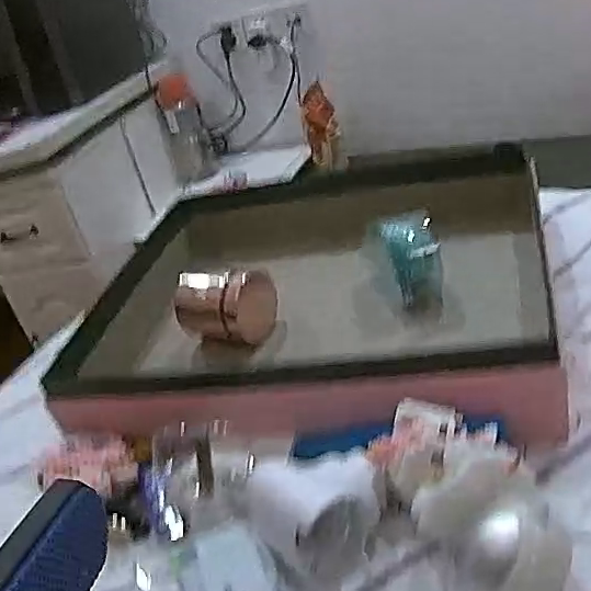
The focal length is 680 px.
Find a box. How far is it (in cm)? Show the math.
Location: (344, 310)
Edges: (102, 295), (552, 295)
Span in the image = 552 - 102 = 450 px
Real span: about 29.3 cm
Distance = focal length * real span / span in the image = 680 * 29.3 / 450 = 44.3 cm
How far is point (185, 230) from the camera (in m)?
0.536
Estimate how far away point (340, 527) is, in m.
0.277
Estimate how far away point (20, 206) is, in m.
1.196
